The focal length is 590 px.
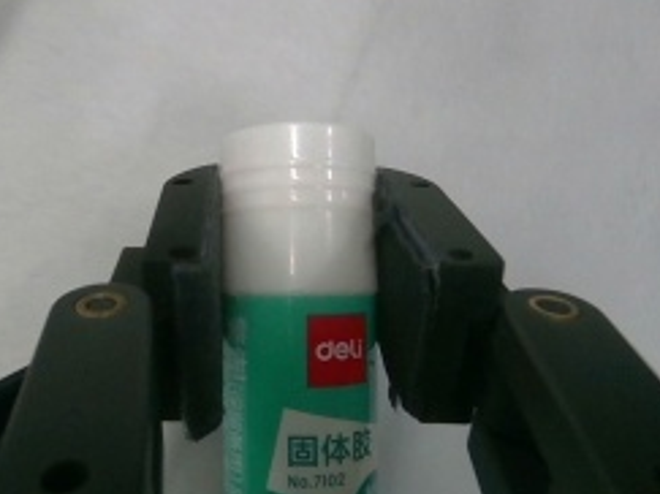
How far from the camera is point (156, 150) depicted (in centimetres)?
12.6

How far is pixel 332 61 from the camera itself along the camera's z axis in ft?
0.454

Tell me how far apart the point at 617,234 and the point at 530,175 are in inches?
0.98

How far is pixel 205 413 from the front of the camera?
0.081m

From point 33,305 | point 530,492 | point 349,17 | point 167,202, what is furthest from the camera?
point 349,17

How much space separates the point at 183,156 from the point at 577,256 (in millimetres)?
92

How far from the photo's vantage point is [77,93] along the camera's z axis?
12.4 cm

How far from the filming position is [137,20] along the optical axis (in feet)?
0.426

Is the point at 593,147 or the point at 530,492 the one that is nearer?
the point at 530,492

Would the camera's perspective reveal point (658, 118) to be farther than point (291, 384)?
Yes

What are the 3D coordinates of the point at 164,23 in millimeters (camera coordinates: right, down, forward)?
(-38, -50, 131)

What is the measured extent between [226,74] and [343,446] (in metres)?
0.085

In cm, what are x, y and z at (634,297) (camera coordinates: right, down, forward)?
(6.9, 1.2, 14.5)

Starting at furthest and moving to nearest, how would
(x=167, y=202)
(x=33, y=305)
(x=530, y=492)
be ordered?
(x=33, y=305) > (x=167, y=202) > (x=530, y=492)

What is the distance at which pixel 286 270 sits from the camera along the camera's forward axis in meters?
0.094

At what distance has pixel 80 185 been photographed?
121mm

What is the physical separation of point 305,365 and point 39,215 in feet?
0.223

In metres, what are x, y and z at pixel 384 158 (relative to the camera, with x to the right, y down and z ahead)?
(0.012, -0.020, 0.137)

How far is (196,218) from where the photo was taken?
0.291 feet

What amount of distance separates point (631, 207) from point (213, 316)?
11.2 cm

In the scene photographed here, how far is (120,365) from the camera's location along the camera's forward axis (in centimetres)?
6.3

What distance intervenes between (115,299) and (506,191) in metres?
0.098
